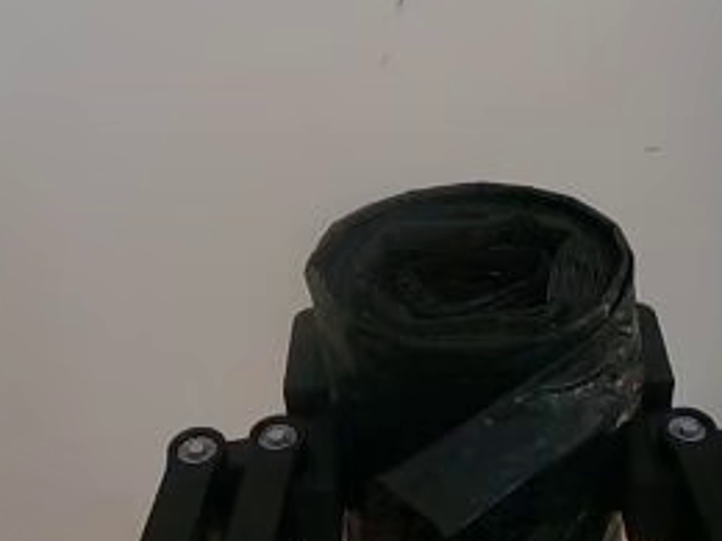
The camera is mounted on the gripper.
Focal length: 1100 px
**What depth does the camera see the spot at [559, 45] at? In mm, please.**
Approximately 492 mm

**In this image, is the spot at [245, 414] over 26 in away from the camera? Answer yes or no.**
No

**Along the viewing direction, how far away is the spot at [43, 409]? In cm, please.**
Approximately 37.8 cm

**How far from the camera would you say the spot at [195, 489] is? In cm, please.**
Approximately 14.9 cm

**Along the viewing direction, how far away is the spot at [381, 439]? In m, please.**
Approximately 0.156 m

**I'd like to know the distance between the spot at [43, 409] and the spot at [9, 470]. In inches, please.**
Approximately 0.9 in

